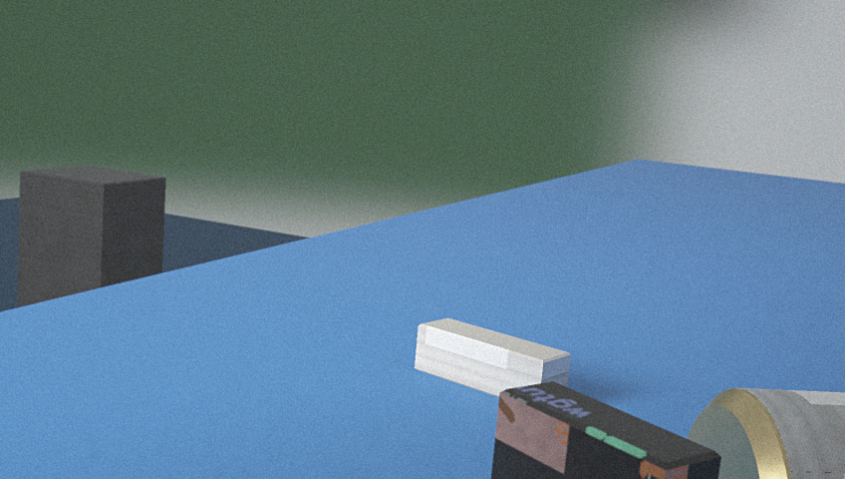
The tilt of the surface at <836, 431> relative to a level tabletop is 28°.
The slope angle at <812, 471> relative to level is 50°.
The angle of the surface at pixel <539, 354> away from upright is 88°.
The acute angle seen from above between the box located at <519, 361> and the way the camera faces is 51°.
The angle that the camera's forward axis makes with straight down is 80°.
